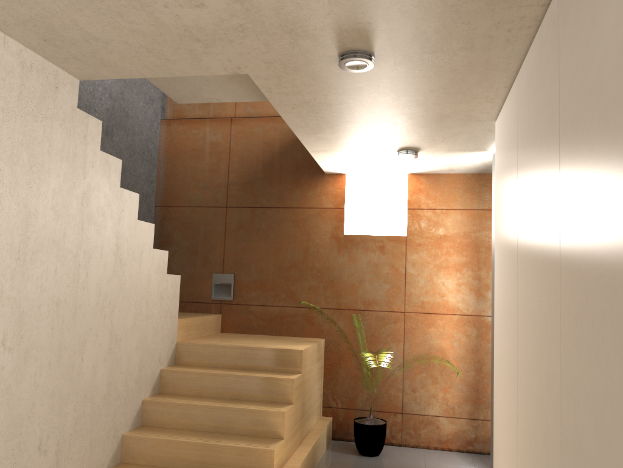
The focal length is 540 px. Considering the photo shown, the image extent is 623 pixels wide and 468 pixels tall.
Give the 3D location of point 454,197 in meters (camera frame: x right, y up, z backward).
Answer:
(1.34, 0.34, -5.05)

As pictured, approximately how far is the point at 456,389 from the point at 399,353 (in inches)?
23.4

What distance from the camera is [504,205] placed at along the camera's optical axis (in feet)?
9.96

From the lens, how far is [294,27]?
2.34 metres

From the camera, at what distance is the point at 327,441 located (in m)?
4.77

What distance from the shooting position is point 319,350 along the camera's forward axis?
486 cm

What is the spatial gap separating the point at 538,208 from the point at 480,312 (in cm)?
291

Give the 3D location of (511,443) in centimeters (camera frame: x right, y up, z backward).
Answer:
(99, -103, -266)

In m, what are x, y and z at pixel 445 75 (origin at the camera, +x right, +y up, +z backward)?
(0.69, 0.82, -2.79)

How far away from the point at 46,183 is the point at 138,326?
4.38 ft

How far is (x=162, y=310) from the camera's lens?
4.13m

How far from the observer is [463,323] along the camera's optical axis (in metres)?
4.92

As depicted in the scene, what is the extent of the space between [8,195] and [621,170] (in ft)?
8.27

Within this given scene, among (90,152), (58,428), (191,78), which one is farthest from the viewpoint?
(191,78)

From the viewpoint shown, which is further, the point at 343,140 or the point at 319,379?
the point at 319,379

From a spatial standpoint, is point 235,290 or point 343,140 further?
point 235,290

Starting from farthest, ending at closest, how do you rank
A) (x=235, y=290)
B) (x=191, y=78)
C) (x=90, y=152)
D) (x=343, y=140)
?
(x=235, y=290) → (x=343, y=140) → (x=191, y=78) → (x=90, y=152)

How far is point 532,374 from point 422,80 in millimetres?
1572

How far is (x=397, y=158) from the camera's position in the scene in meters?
4.42

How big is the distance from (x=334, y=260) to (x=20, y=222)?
3.07 metres

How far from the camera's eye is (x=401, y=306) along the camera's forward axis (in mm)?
5042

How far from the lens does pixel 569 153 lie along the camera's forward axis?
1.74 meters
